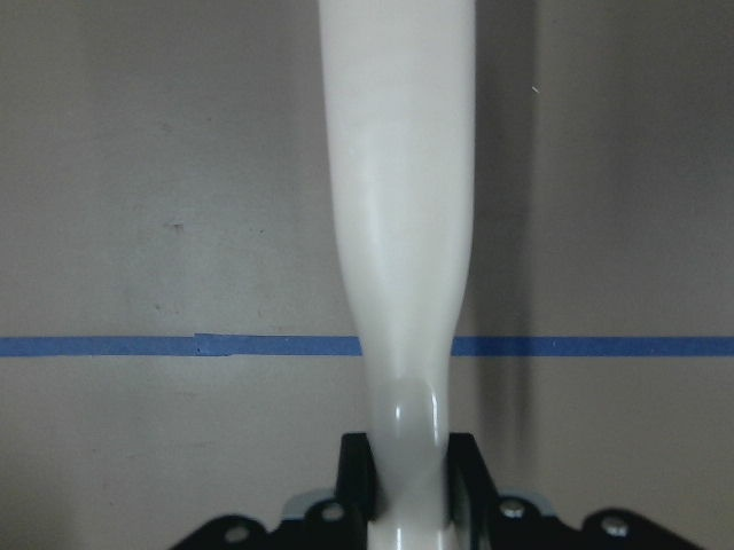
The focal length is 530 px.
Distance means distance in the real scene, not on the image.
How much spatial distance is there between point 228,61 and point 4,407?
20.8 centimetres

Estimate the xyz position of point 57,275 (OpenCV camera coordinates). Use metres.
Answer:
(-0.153, 0.002, 0.255)

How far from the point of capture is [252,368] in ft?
0.859

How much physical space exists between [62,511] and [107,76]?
22.4 centimetres

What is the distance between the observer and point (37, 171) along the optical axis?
0.807ft

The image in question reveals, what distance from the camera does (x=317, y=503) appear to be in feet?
0.385

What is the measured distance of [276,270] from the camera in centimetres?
25.2

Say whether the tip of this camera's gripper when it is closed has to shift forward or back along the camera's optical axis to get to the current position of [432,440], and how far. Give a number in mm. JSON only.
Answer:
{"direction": "back", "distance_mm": 29}

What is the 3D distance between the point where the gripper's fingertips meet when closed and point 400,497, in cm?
2.9

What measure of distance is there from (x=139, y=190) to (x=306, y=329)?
0.101 meters

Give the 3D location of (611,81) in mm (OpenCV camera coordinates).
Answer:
(104, -83, 232)

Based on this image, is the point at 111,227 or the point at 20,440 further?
the point at 20,440

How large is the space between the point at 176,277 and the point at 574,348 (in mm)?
195

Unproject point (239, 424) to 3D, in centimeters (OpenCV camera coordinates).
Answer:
(-6.8, 7.7, 26.7)

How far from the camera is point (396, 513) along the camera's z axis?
13.1 cm

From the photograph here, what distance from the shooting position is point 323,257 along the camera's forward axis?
0.822 feet

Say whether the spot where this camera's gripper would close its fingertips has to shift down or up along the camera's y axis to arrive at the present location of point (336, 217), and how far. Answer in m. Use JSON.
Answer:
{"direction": "up", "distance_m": 0.073}

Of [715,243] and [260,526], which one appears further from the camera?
[715,243]

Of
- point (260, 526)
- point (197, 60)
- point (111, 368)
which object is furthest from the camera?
point (111, 368)

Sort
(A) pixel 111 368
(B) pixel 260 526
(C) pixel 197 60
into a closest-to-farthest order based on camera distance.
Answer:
(B) pixel 260 526 → (C) pixel 197 60 → (A) pixel 111 368

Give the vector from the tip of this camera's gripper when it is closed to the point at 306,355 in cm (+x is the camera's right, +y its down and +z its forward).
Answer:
(-4.4, -1.9, 10.0)

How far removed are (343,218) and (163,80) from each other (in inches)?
6.26

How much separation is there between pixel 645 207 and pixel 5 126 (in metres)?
0.296

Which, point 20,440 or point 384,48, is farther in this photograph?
point 20,440

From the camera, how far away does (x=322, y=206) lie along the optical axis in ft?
0.806

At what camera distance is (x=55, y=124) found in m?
0.241

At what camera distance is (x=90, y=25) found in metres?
0.233
